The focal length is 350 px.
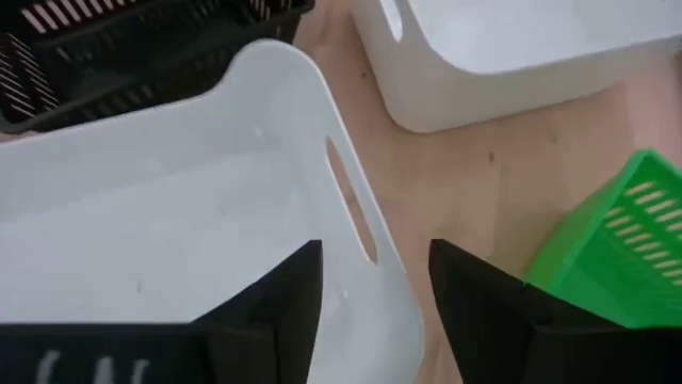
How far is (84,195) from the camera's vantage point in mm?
185

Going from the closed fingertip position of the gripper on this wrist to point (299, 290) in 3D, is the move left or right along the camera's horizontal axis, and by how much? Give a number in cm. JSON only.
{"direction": "left", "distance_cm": 1.9}

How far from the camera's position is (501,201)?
0.702 ft

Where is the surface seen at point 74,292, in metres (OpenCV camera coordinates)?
(-0.133, 0.049, 0.168)

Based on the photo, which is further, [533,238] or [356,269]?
[533,238]

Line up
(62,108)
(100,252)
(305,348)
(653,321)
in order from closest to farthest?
(305,348), (62,108), (100,252), (653,321)

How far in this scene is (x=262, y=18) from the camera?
22.2 centimetres

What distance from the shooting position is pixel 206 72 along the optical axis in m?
0.190

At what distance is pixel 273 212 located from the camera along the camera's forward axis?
0.195 meters

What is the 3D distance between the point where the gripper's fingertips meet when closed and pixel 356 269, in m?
0.069

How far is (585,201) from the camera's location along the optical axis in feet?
0.653

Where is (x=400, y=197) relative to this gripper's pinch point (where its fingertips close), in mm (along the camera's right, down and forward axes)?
(24, -16, 98)

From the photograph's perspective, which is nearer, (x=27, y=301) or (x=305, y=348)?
(x=305, y=348)

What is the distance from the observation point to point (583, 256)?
0.206 meters

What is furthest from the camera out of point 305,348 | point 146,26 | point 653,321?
point 146,26

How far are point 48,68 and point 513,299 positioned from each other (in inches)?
10.53

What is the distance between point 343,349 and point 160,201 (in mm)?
127

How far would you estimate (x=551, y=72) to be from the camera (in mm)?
170

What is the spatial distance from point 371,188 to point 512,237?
9.0 centimetres

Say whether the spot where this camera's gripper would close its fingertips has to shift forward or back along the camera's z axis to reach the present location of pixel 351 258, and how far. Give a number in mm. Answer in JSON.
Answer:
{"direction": "forward", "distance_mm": 69}

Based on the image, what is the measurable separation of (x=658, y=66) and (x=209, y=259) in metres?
0.360

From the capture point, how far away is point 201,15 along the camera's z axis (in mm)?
236

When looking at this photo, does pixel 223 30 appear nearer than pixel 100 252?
No

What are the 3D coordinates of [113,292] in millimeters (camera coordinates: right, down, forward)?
(-115, 50, 170)

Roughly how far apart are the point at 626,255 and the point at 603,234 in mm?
17

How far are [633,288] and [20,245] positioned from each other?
1.116 feet

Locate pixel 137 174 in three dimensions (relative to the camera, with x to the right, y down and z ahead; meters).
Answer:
(-0.115, -0.011, 0.192)
